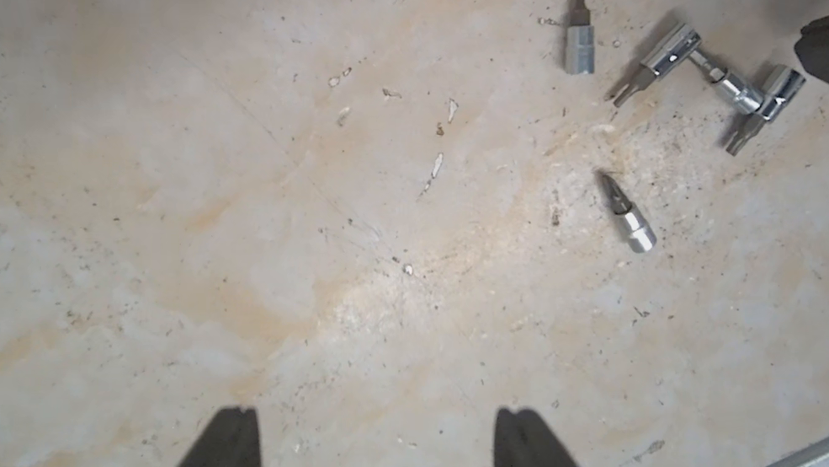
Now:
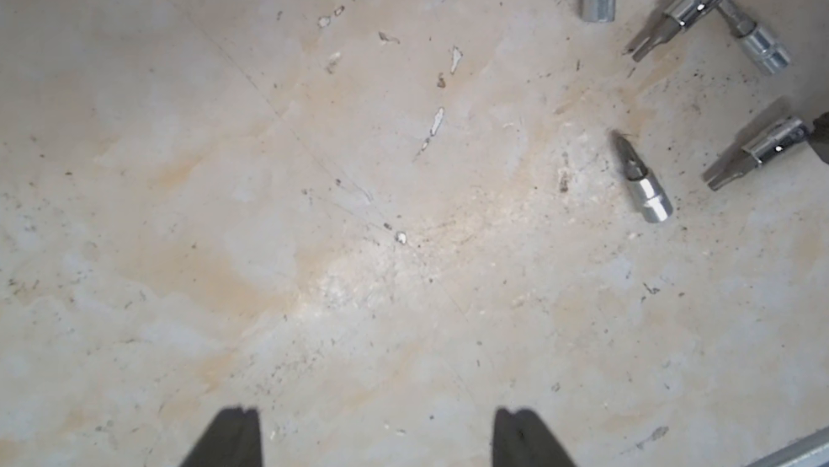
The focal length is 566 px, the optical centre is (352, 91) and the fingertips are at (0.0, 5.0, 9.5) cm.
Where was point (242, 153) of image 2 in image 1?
[265, 198]
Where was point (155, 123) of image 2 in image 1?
[189, 174]
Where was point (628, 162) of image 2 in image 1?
[613, 197]
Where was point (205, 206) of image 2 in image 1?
[234, 244]
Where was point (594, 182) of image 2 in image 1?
[583, 216]
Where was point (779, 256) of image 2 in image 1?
[763, 281]
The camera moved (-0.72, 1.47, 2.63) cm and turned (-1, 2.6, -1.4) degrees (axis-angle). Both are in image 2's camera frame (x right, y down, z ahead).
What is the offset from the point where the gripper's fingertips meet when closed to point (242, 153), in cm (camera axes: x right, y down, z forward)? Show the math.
In image 1: (265, 198)
Lens distortion: small, but non-square pixels can throw off triangulation
Depth by eye ~ 19.8 cm
Right of the camera ~ -3.9 cm
Down from the camera ~ 2.0 cm
Offset = (right, down, depth) - fingertips = (-3.9, 2.0, 19.8) - (0.0, 5.0, 9.5) = (-3.9, -3.0, 10.3) cm
Between the fingers? no
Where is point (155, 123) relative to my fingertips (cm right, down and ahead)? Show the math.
In image 1: (189, 174)
Lens distortion: small, but non-square pixels can throw off triangulation
Depth by eye ~ 19.3 cm
Right of the camera = (x - centre x) * depth / focal length = (155 - 352) * 19.3 / 566 = -6.7 cm
Down from the camera = (y - centre y) * depth / focal length = (123 - 91) * 19.3 / 566 = 1.1 cm
Offset = (right, down, depth) - fingertips = (-6.7, 1.1, 19.3) - (0.0, 5.0, 9.5) = (-6.7, -3.9, 9.8) cm
Between the fingers? no
